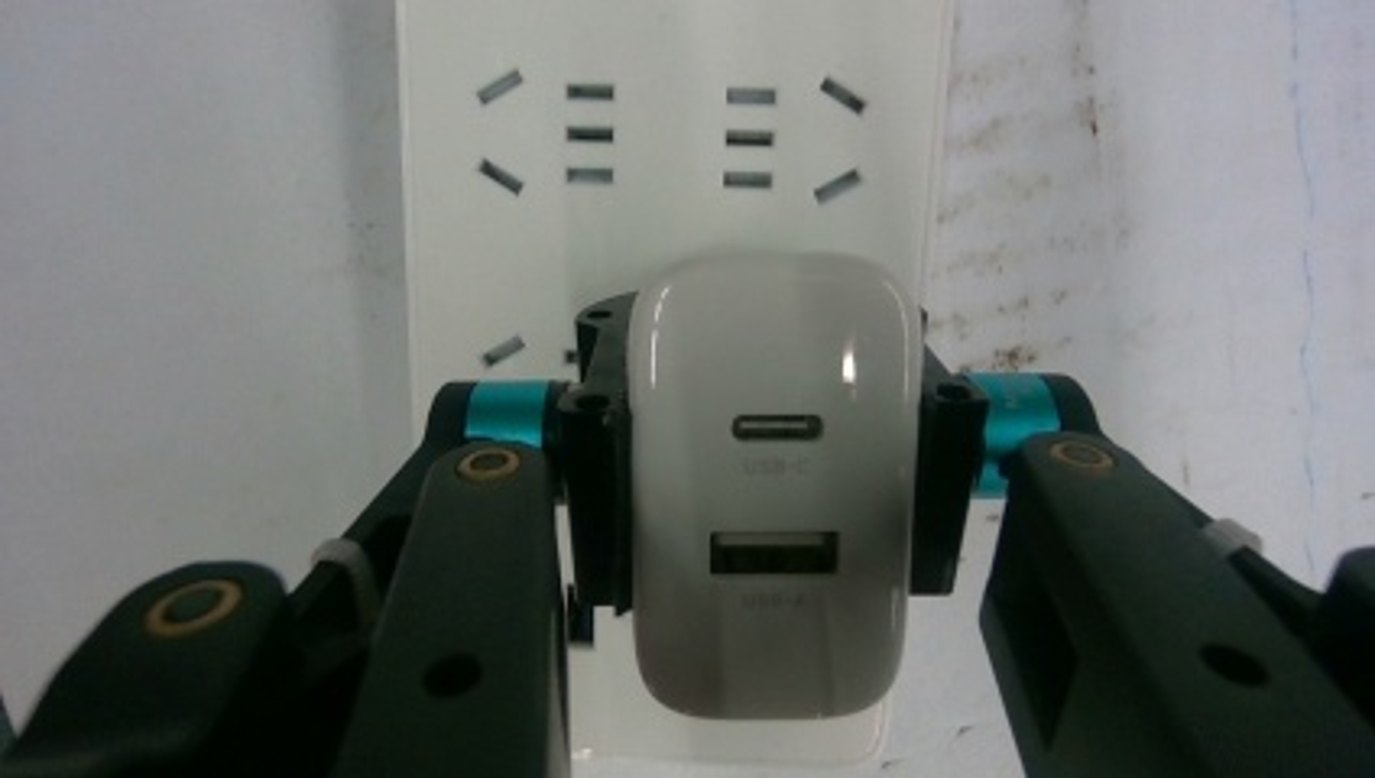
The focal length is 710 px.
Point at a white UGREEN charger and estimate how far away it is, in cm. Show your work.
Position in the image: (776, 335)
Endpoints: (775, 257), (775, 718)
Size in pixels = 718 − 257 = 461 px
Real size ≈ 5.6 cm
Distance = focal length × real size ÷ size in pixels = 710 × 5.6 ÷ 461 = 8.6 cm
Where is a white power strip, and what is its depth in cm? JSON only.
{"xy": [643, 134], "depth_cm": 11.2}
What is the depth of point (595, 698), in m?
0.13
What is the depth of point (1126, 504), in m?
0.07
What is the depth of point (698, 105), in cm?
11.0
